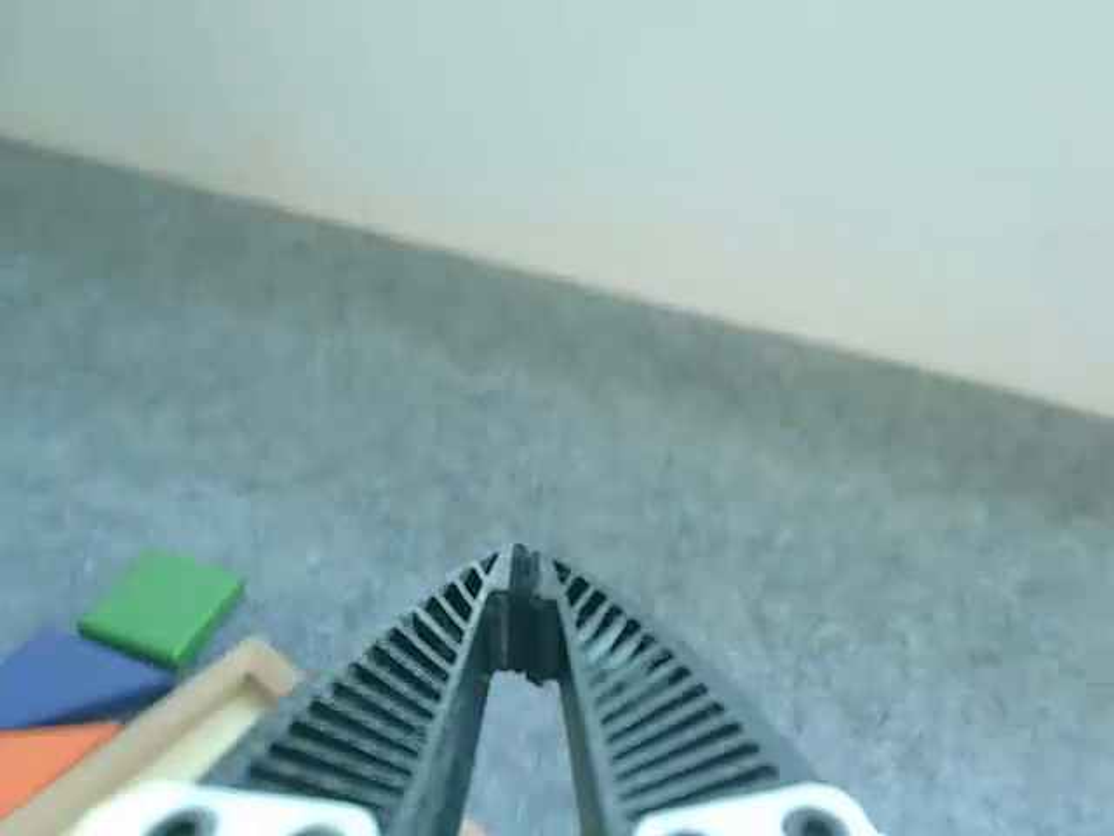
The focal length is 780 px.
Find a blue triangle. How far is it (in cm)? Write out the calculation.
Location: (60, 678)
Edges: (81, 638), (88, 720)
Span in pixels = √((88 - 81)² + (720 - 638)²) = 82 px
True span ≈ 2.5 cm
Distance = focal length × true span / span in pixels = 780 × 2.5 / 82 = 23.8 cm
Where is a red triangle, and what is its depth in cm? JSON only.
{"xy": [37, 756], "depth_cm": 20.9}
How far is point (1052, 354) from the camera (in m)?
0.451
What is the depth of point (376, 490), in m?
0.317
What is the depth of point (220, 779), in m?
0.077
